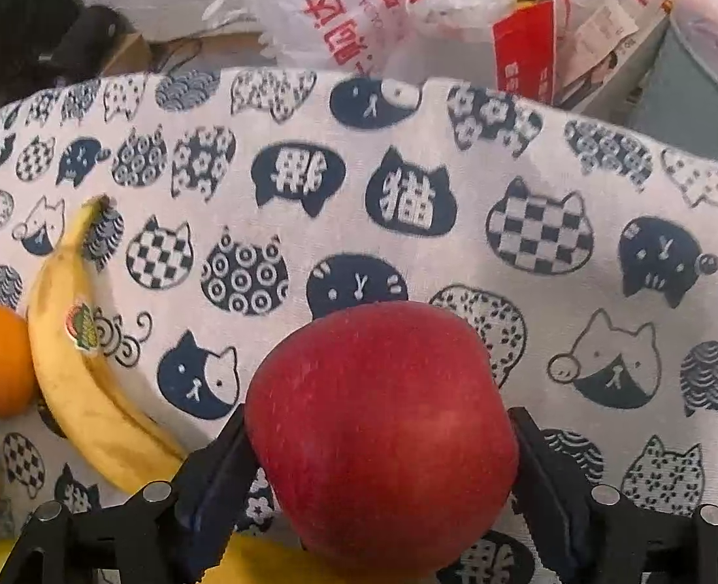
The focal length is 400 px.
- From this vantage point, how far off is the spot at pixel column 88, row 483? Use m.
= 0.15
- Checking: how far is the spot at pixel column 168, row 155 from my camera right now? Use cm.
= 18
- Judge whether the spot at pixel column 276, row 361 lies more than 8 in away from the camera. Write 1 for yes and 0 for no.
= 0
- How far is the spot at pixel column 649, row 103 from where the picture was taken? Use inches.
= 17
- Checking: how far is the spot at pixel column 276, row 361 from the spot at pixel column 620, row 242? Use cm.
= 13
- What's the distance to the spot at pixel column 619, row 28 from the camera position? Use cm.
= 38
